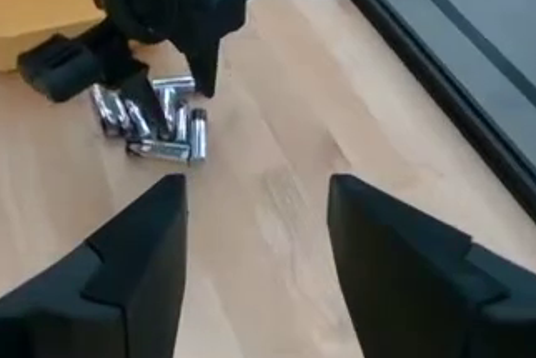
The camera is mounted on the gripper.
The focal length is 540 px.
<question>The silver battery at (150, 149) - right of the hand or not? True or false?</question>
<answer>False.</answer>
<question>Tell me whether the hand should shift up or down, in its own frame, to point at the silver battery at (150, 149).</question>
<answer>Move the gripper down.</answer>
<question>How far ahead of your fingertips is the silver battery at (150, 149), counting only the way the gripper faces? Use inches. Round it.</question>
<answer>Estimated 11 inches.</answer>
